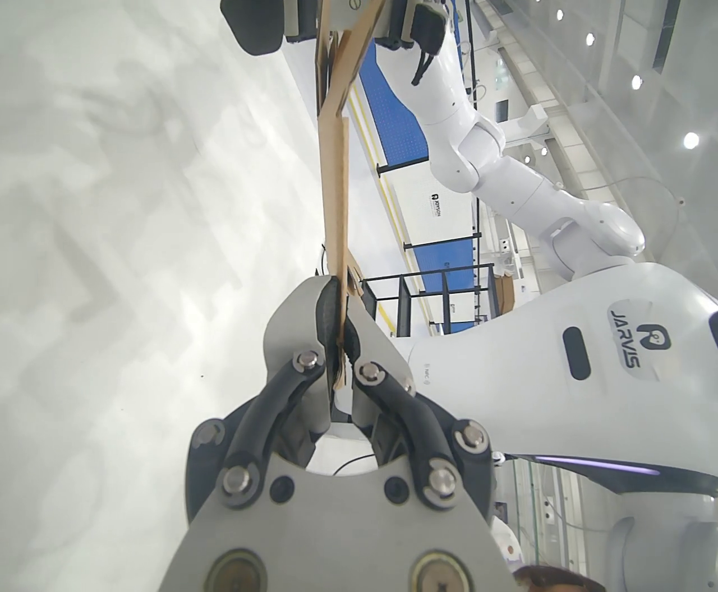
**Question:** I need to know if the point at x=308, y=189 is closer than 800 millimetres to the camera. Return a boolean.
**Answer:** True

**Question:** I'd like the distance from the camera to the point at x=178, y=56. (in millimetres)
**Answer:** About 276 millimetres

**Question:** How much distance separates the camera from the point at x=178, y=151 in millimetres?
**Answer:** About 274 millimetres

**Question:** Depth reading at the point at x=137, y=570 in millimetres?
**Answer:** About 192 millimetres

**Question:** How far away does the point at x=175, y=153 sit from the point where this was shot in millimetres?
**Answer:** About 272 millimetres

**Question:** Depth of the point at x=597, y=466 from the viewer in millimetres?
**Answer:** About 299 millimetres

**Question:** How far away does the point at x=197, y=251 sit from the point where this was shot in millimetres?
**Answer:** About 292 millimetres

